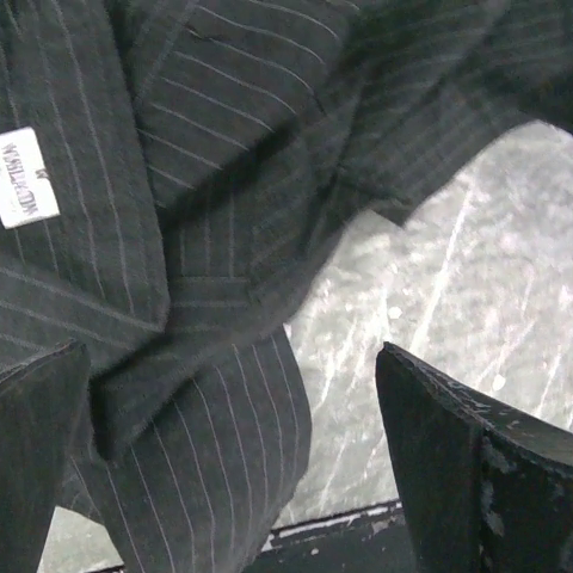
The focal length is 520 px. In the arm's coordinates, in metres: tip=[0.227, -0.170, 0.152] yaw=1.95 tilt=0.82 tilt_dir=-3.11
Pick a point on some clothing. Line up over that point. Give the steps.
Clothing: at (239, 119)
Going straight down, the gripper lands at: (164, 299)
Error right in the image ≈ 0.023 m
Error up in the image ≈ 0.077 m
Image right, in the arm's axes = (cos(yaw), sin(yaw)) = (cos(1.95), sin(1.95)) = (-0.370, 0.929)
Image up, in the arm's axes = (-sin(yaw), cos(yaw)) = (-0.929, -0.370)
Move = error right · image right + error up · image up = 0.023 · (-0.370, 0.929) + 0.077 · (-0.929, -0.370) = (-0.080, -0.007) m
Goal = tip + move = (0.227, -0.170) + (-0.080, -0.007) = (0.147, -0.177) m
Length of the move = √((-0.080)² + (-0.007)²) = 0.080 m
Lined up already (within 0.02 m)? 0.080 ≥ 0.02, so no
